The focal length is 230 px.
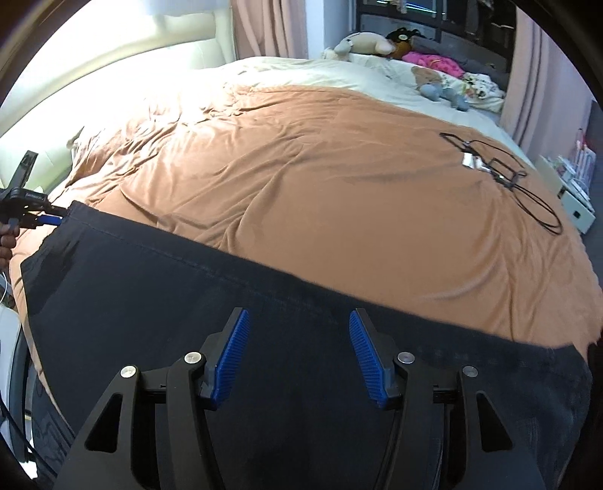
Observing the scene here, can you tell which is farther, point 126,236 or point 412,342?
point 126,236

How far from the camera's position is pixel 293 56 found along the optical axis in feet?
3.441

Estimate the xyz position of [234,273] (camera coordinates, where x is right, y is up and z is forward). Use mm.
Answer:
(-60, -20, 222)

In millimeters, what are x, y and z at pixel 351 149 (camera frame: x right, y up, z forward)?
(95, 180, 385)

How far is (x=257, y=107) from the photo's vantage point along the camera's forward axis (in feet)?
1.949

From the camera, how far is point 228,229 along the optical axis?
28.4cm

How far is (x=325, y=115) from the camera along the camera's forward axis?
502mm

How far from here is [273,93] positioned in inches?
26.26

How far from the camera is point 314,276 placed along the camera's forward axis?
9.48 inches

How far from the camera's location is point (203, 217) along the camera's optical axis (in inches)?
11.96

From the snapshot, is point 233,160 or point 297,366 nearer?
point 297,366

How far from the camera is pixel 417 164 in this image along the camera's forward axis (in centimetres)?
36.0

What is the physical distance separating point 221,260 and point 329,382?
15.3 cm

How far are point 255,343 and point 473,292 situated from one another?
0.800 feet

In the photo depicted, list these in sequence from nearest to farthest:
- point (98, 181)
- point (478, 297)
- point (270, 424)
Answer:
point (270, 424) < point (478, 297) < point (98, 181)

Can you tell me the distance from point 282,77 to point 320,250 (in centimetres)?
84.5

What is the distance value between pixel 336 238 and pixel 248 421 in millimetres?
206
